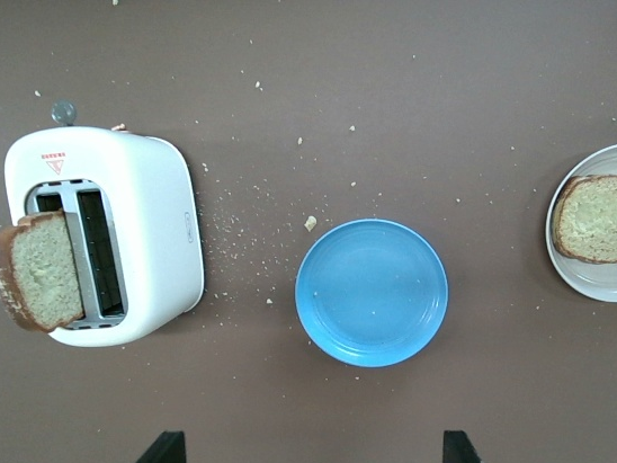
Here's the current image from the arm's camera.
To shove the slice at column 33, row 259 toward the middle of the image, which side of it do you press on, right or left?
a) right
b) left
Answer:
b
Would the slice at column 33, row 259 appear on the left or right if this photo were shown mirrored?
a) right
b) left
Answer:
a
